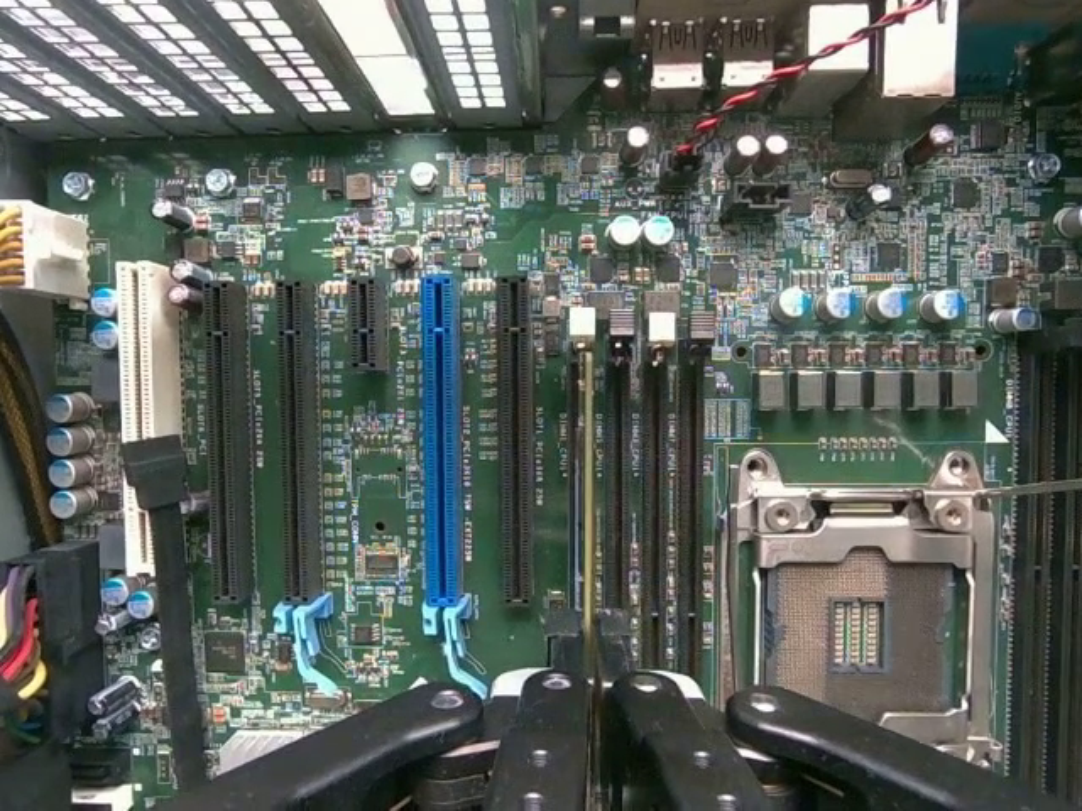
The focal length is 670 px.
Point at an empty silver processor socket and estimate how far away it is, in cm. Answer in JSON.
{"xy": [854, 617], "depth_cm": 18.7}
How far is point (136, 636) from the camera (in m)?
0.197
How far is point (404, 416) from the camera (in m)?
0.192
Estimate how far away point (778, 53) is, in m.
0.168
